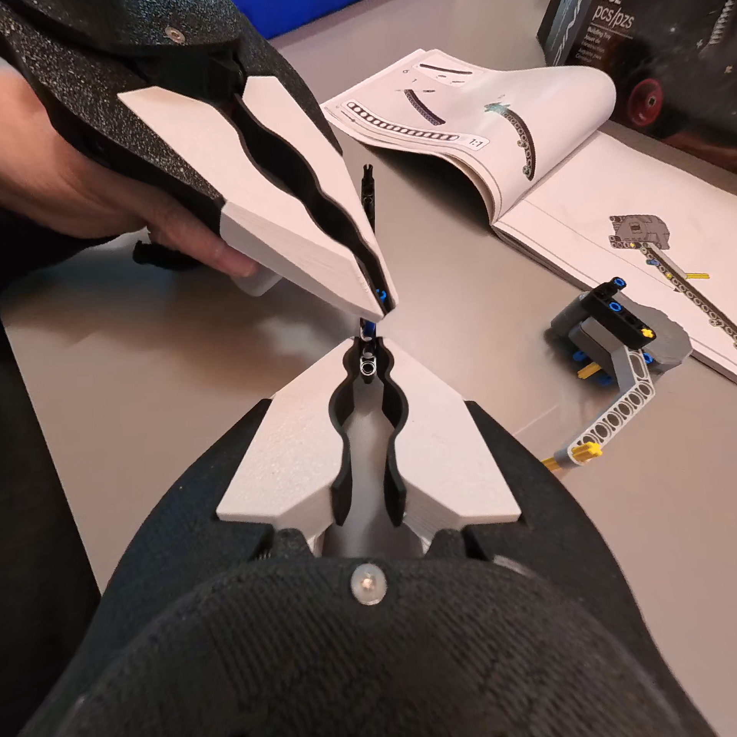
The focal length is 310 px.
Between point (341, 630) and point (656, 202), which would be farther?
point (656, 202)

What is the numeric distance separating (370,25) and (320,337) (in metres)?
0.339

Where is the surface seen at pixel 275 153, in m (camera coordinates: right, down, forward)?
(-0.036, -0.082, 0.119)

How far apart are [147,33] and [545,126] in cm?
20.9

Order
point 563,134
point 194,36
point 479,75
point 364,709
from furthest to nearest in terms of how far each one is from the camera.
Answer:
point 479,75 > point 563,134 > point 194,36 > point 364,709

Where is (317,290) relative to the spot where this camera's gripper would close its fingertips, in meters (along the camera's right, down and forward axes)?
(-0.019, -0.015, -0.038)

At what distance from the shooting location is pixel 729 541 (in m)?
0.133

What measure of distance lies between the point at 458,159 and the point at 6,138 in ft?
0.666

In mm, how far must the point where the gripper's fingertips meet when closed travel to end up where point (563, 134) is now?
189

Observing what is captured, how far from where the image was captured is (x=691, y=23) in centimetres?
18.4

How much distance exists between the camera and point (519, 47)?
0.910ft

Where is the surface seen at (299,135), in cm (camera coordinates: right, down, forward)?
(-2.7, -9.0, 11.9)

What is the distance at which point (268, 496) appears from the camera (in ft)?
0.219

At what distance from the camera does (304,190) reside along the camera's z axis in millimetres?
121

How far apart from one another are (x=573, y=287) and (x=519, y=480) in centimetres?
16.2

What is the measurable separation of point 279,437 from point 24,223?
0.180 meters

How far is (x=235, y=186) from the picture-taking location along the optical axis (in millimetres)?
98

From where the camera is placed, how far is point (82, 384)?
17.1 cm

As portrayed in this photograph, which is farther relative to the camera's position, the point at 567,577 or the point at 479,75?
the point at 479,75

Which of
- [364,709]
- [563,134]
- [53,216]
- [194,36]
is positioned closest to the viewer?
[364,709]

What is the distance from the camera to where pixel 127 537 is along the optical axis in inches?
5.58

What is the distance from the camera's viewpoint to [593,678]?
4.1cm

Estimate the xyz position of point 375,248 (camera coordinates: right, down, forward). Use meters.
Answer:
(0.003, -0.047, 0.120)

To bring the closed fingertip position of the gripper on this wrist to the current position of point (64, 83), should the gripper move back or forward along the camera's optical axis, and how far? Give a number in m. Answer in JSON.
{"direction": "back", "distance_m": 0.069}

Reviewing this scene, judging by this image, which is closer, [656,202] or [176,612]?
[176,612]

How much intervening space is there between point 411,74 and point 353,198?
0.239 m

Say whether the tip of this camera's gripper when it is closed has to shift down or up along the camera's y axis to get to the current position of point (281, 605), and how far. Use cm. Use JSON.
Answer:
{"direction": "down", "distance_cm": 5.1}
